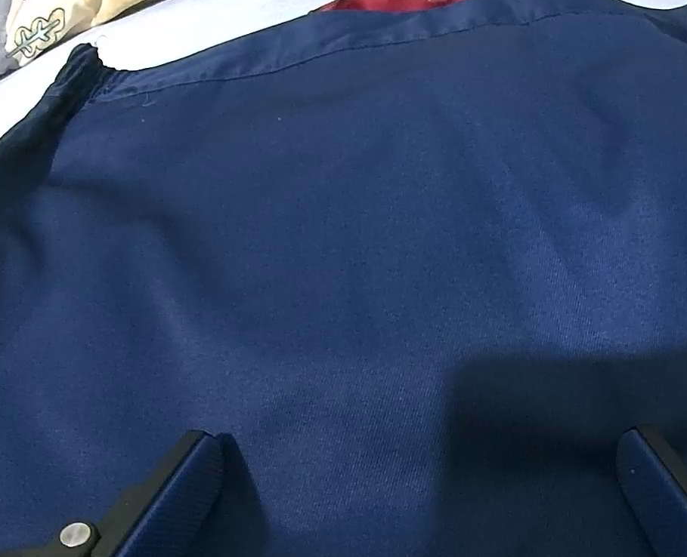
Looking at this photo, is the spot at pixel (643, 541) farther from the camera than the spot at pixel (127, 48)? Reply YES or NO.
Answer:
NO
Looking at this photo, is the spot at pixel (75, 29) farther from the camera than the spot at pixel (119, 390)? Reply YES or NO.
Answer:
YES
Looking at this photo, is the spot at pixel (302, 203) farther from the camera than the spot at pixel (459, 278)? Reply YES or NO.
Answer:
YES
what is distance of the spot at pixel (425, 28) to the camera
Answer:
roughly 19.5 cm
